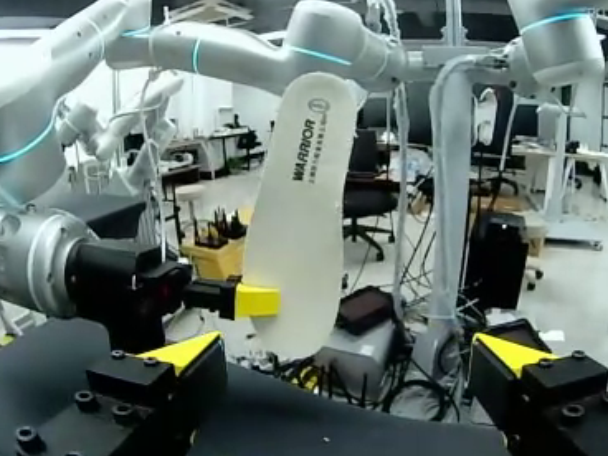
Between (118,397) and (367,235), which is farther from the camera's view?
(367,235)

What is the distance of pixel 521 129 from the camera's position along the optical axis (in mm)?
3015

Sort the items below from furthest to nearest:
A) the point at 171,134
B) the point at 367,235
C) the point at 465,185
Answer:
the point at 367,235 → the point at 171,134 → the point at 465,185

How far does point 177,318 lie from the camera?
1864 millimetres

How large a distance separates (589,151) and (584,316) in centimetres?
257.7

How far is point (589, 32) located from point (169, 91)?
140.0cm

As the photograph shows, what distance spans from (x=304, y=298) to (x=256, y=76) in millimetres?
405

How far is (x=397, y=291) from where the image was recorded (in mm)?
1187

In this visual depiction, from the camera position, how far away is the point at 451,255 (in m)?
0.968

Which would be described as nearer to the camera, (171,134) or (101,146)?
(101,146)

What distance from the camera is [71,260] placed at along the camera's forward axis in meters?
0.254

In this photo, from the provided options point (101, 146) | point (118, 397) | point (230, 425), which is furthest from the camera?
point (101, 146)

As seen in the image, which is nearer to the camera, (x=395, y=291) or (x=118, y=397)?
(x=118, y=397)

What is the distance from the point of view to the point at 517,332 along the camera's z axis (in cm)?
97.7

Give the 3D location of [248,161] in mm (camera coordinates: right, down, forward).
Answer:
(-1092, -1289, 6665)

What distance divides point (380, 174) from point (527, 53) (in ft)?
3.601

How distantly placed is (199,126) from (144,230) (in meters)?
4.681

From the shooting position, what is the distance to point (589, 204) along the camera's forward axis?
11.010ft

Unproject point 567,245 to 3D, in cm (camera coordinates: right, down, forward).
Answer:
(230.4, 17.7, 244.3)

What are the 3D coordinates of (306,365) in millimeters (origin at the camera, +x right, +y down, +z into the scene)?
(-1, 589, 1415)

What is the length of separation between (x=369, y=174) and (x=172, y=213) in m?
1.538

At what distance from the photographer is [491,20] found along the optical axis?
4081mm

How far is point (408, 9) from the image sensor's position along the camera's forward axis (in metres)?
4.564
